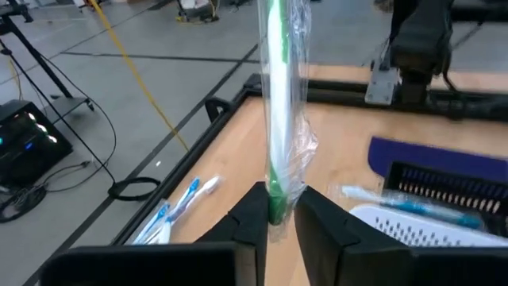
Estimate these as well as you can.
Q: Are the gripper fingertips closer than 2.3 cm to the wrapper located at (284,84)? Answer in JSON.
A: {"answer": false}
